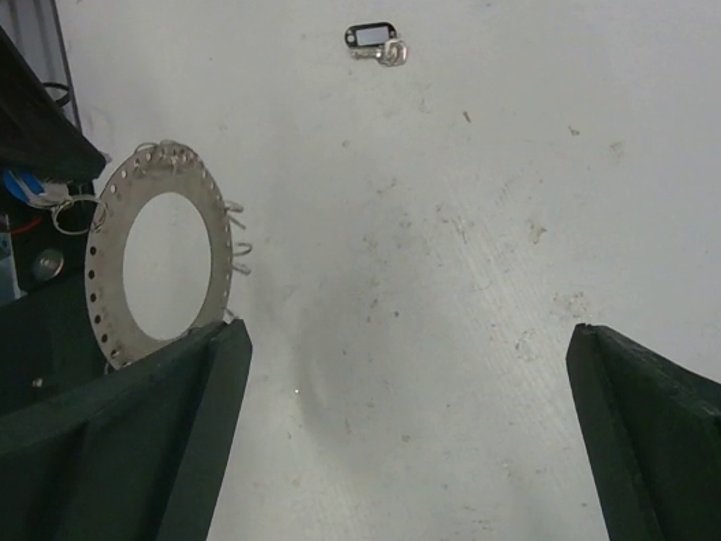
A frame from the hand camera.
> The spot at pixel <688, 280> — depth in centimetres?
41.7 centimeters
> Give me the range from the camera to the spot at pixel <252, 300>. In centimetres, please.
50.6 centimeters
> nearer the camera? the spot at pixel <601, 182> or the spot at pixel <168, 26>
The spot at pixel <601, 182>
> The spot at pixel <385, 189> is how far from the camera in centimetres?
50.8 centimeters
